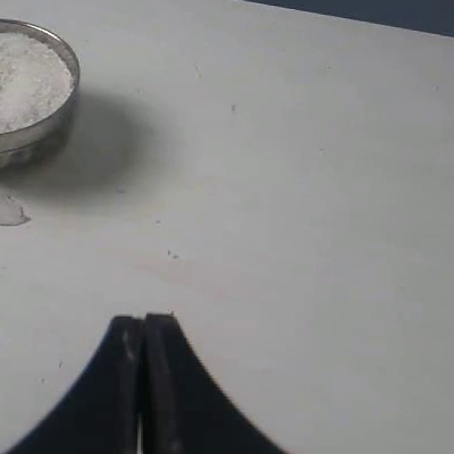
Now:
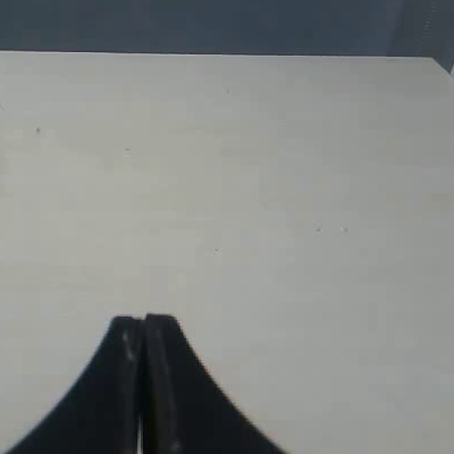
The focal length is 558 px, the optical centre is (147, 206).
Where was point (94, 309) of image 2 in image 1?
[279, 333]
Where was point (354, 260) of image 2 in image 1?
out of view
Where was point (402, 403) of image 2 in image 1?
out of view
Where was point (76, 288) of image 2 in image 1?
[263, 306]
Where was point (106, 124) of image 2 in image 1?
[302, 112]
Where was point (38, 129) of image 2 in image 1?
[234, 108]
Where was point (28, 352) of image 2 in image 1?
[219, 363]
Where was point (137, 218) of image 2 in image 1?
[326, 238]
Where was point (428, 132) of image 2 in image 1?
out of view
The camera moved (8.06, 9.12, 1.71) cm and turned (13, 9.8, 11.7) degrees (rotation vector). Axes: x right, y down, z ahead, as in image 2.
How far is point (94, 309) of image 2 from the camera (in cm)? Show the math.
In image 1: (279, 333)
Lens distortion: small
Corrected for the turn = (279, 333) rotated by (-13, -9.8, -11.7) degrees = (225, 447)
Shift in y = 447 - 309 = 138 px
Pixels from centre = 447 - 206 = 241 px
Depth = (focal length · move down - pixels from centre · move ahead) / shift = (558 · 9.12 - 241 · 1.71) / 138 = (5088.96 - 412.11) / 138 = 4676.85 / 138 = 33.9 cm
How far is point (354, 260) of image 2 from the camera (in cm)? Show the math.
In image 1: out of view, so can't triangulate
Estimated depth ≈ 38.0 cm
